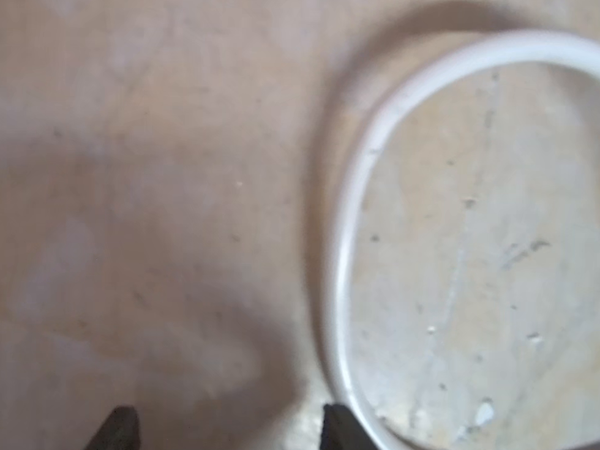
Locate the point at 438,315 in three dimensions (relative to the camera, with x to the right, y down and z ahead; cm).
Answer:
(3.7, 2.3, 12.5)

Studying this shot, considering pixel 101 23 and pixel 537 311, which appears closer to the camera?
pixel 101 23

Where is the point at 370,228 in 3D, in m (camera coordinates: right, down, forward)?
(0.018, 0.001, 0.117)

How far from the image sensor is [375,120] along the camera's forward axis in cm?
11.3

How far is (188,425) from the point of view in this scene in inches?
4.08

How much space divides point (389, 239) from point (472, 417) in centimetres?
5.4

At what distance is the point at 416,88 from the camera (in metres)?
0.116

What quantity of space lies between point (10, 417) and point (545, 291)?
0.148 metres

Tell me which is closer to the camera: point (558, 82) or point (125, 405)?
point (125, 405)

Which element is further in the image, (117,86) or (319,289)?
(319,289)

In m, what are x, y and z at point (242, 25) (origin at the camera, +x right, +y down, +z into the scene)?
(-0.015, -0.047, 0.101)

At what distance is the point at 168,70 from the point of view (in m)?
0.095

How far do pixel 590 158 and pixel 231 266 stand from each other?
0.367 feet

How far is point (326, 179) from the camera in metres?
0.111

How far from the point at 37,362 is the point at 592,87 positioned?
16.9 centimetres

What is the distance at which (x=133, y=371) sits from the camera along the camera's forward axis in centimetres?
9.8

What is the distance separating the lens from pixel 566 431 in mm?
143

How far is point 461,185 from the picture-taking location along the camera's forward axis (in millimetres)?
125

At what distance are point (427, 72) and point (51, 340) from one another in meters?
0.115

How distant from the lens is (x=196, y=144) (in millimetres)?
99

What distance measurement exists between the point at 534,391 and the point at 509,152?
0.066 m
